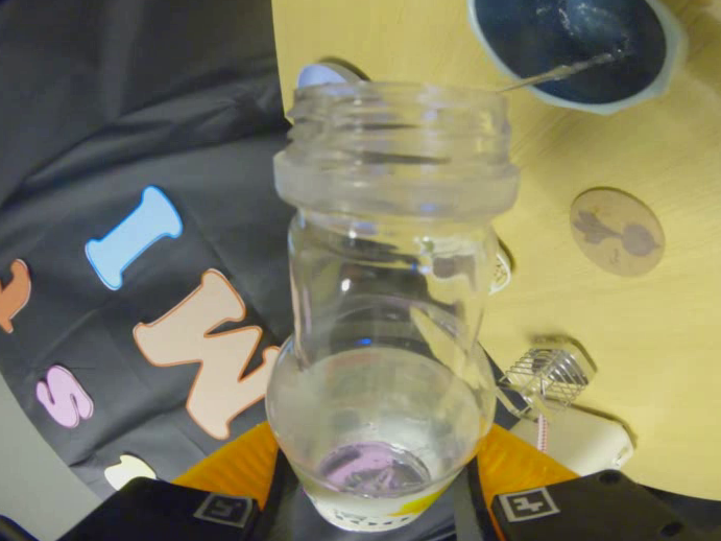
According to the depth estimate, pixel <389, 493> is 2.9 inches from the camera.
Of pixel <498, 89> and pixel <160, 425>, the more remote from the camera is pixel <160, 425>.
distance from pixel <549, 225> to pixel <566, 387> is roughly 9.8 inches
